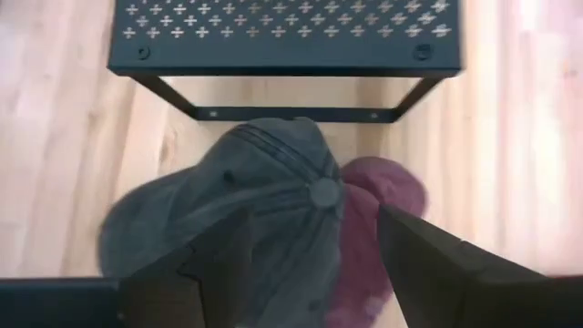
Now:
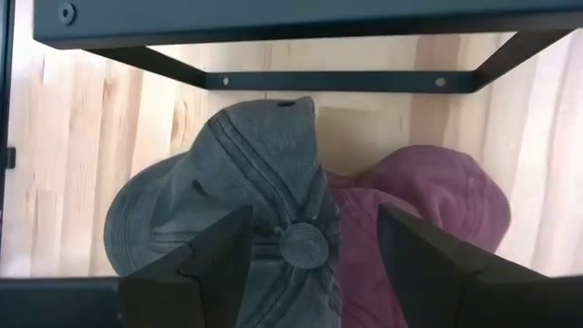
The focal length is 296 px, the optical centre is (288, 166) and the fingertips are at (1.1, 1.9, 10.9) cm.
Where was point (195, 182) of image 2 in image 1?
[226, 172]
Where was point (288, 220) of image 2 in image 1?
[312, 178]
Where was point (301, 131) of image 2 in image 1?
[311, 131]
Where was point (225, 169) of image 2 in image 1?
[256, 158]
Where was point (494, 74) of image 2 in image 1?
[404, 110]
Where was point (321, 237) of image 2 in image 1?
[335, 185]
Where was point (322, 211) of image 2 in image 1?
[334, 173]
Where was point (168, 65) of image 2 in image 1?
[173, 96]
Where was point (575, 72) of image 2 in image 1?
[449, 109]
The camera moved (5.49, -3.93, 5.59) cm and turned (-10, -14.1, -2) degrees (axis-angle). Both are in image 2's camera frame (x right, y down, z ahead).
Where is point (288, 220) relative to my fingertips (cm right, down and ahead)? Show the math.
Match in image 1: (312, 178)
Lens distortion: small
Without the rotation = (312, 178) rotated by (10, 14.1, 2) degrees = (390, 127)
Shift in x = 390 - 288 = 102 px
Pixels from centre = 390 - 288 = 102 px
Depth = (focal length · move right - pixels from centre · move ahead) / shift = (296 · 5.49 - 102 · 5.59) / 102 = (1625.04 - 570.18) / 102 = 1054.86 / 102 = 10.3 cm
Right of the camera = (x - centre x) · depth / focal length = (288 - 288) · 10.3 / 296 = 0.0 cm
Down from the camera = (y - centre y) · depth / focal length = (220 - 166) · 10.3 / 296 = 1.9 cm
Offset = (right, down, depth) - fingertips = (0.0, 1.9, 10.3) - (1.1, 1.9, 10.9) = (-1.1, 0.0, -0.6) cm
Between the fingers? yes
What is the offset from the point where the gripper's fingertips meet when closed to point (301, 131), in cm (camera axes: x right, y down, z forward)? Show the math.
Match in image 1: (311, 131)
Lens distortion: small
Without the rotation = (311, 131) rotated by (10, 14.1, 2) degrees = (392, 76)
Shift in x = 392 - 301 = 91 px
Pixels from centre = 392 - 288 = 104 px
Depth = (focal length · move right - pixels from centre · move ahead) / shift = (296 · 5.49 - 104 · 5.59) / 91 = (1625.04 - 581.36) / 91 = 1043.68 / 91 = 11.5 cm
Right of the camera = (x - centre x) · depth / focal length = (301 - 288) · 11.5 / 296 = 0.5 cm
Down from the camera = (y - centre y) · depth / focal length = (131 - 166) · 11.5 / 296 = -1.4 cm
Offset = (right, down, depth) - fingertips = (0.5, -1.4, 11.5) - (1.1, 1.9, 10.9) = (-0.6, -3.3, 0.6) cm
Between the fingers? no
